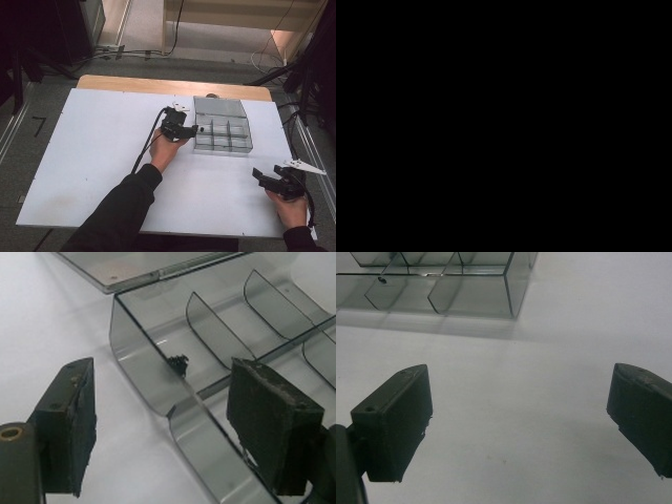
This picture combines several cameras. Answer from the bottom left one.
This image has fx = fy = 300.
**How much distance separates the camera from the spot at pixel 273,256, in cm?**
22.6

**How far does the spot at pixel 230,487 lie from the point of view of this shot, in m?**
0.135

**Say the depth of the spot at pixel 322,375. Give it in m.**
0.215

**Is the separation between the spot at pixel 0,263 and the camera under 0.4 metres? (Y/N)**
Y

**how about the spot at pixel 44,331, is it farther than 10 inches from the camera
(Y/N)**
N

